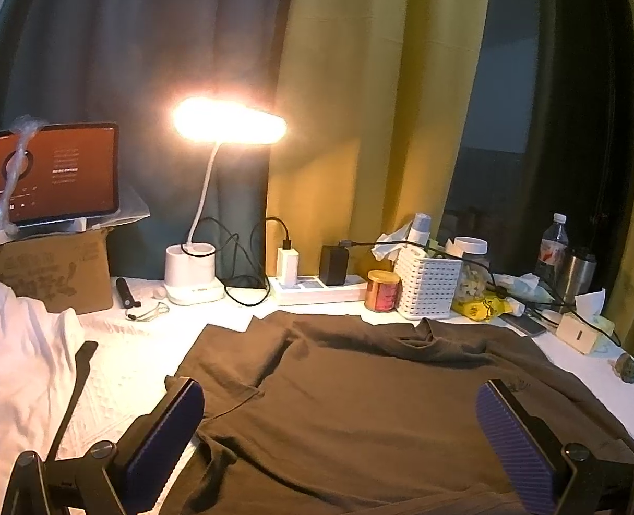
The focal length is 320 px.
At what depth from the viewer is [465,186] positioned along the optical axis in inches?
34.49

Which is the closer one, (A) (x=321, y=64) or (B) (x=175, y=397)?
(B) (x=175, y=397)

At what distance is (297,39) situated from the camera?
425mm

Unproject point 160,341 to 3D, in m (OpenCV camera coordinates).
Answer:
(-0.207, 0.105, 0.375)

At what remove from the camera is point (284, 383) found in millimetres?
335

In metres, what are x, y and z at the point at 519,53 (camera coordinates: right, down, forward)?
(0.700, -0.768, 0.809)

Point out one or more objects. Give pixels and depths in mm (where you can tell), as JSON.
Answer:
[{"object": "lit desk lamp", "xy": [199, 258], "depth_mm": 512}, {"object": "cardboard box", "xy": [47, 258]}, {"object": "dark brown T-shirt", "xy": [371, 415], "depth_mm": 298}]

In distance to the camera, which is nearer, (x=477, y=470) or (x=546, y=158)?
(x=477, y=470)

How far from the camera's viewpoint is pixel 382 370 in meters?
0.374

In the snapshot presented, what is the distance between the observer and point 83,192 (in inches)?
14.38

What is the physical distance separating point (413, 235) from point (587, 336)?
38.3 centimetres

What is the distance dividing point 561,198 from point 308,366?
1049 mm

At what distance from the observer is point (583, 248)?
52.1cm

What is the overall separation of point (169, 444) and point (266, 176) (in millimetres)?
493

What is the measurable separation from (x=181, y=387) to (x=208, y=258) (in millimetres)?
461

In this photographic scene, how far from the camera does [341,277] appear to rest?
56.7cm

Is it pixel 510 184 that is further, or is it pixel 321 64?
pixel 510 184

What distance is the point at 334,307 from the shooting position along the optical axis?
0.544 m
